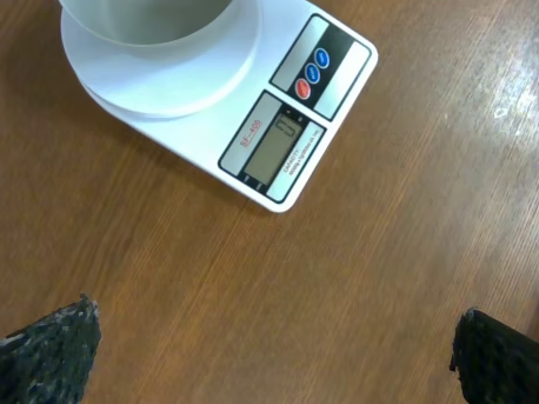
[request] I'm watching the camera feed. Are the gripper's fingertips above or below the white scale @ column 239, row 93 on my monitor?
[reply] below
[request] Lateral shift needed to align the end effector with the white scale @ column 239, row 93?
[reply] 3.2cm left
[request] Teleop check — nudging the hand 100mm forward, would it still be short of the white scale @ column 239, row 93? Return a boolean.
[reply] true
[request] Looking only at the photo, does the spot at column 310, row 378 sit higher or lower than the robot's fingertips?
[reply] lower
